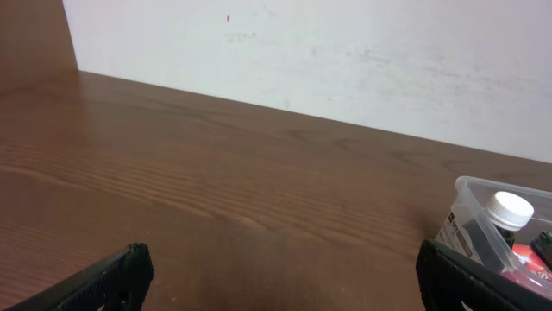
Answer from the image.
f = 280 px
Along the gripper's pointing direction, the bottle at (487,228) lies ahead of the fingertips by 0.11 m.
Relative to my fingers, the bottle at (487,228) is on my right.
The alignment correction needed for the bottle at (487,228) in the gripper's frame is 0.18 m to the right and 0.08 m down.
